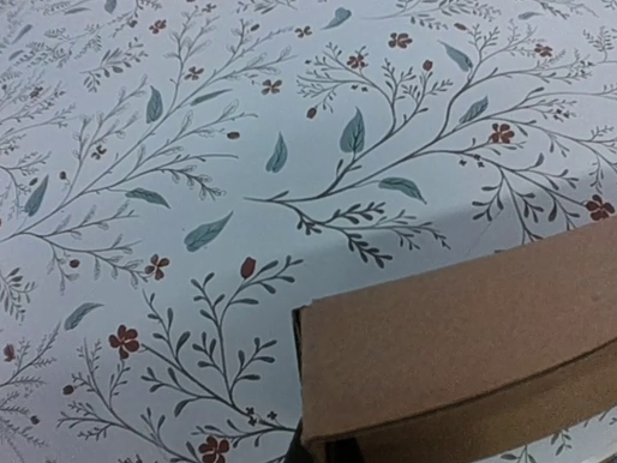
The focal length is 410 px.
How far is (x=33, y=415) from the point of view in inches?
7.79

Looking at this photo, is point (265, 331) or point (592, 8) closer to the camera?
point (265, 331)

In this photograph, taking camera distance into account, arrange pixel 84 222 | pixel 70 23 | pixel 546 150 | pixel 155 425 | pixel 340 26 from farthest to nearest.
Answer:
1. pixel 70 23
2. pixel 340 26
3. pixel 84 222
4. pixel 546 150
5. pixel 155 425

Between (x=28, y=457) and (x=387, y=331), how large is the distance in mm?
248

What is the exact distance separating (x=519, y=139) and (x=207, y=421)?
0.232 metres

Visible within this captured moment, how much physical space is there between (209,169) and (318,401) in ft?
0.619

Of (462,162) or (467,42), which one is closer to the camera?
(462,162)

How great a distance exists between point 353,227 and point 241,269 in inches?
2.45

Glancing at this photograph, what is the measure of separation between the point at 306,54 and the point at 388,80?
0.060 m

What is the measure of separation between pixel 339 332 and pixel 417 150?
0.507 feet

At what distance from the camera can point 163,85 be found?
27.0 cm

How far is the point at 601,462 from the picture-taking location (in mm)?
155

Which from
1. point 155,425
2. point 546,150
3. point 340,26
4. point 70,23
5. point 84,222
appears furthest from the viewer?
point 70,23

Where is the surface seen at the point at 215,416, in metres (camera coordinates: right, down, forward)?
(-0.047, 0.092, 0.187)

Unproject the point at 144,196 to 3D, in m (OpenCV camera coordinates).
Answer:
(-0.101, -0.021, 0.238)

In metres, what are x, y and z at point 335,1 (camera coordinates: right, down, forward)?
(0.019, -0.174, 0.276)

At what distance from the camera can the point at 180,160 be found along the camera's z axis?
0.243 meters

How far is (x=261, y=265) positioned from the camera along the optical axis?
0.212 meters

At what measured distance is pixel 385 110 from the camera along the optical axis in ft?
0.769

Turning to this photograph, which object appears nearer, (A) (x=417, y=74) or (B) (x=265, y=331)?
(B) (x=265, y=331)

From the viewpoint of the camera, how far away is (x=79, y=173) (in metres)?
0.254

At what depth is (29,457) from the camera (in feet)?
0.618

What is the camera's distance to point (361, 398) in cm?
7.1
